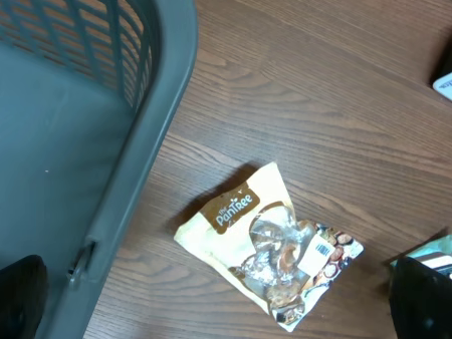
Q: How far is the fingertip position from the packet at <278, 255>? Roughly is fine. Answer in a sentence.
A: The packet at <278, 255> is located 34 cm from the end effector's fingertips.
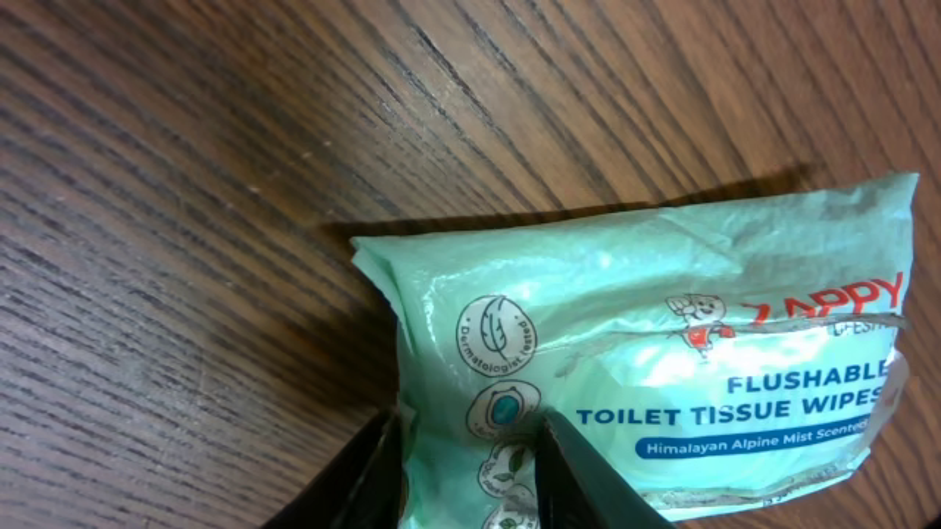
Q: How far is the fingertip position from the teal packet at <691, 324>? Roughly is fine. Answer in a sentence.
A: The teal packet at <691, 324> is located 5 cm from the end effector's fingertips.
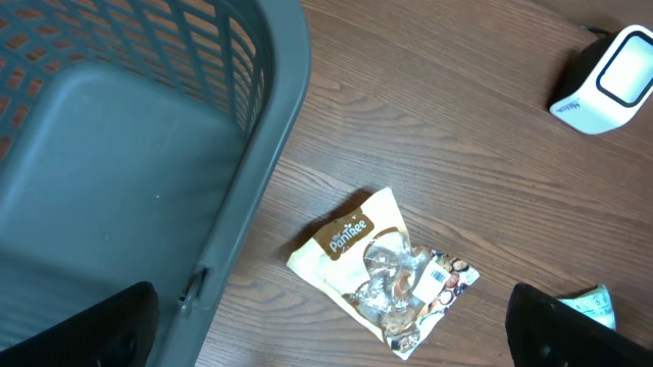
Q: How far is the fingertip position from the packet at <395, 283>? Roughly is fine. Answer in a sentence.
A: The packet at <395, 283> is located 34 cm from the end effector's fingertips.
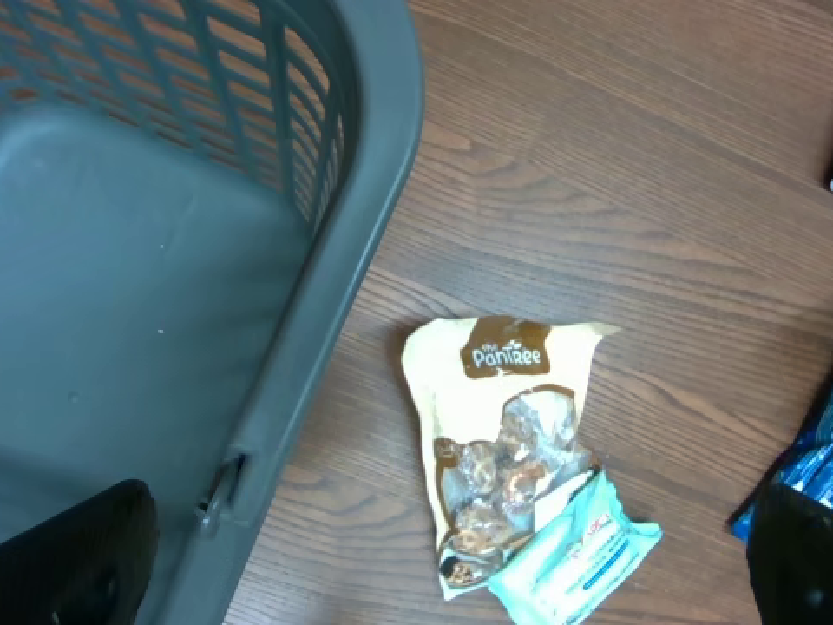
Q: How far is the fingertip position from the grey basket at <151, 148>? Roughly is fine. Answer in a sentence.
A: The grey basket at <151, 148> is located 39 cm from the end effector's fingertips.
